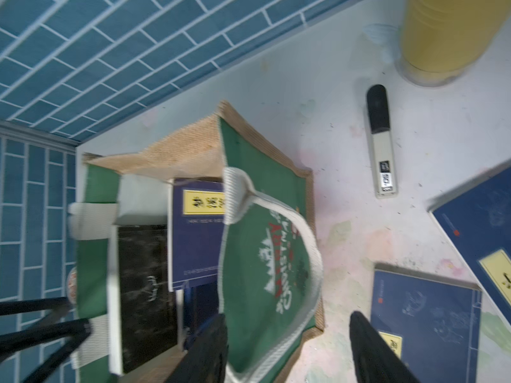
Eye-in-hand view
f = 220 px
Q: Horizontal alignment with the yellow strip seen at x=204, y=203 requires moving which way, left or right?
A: Left
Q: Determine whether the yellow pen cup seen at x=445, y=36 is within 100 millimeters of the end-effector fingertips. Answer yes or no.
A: No
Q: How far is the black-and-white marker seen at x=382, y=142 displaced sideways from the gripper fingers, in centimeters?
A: Right 14 centimeters
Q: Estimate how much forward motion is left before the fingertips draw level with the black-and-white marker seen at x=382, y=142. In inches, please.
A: 10 inches
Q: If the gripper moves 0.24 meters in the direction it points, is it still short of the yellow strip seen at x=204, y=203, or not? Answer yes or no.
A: No
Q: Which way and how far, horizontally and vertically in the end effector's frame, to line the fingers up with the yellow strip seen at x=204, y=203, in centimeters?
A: Left 11 centimeters; down 5 centimeters
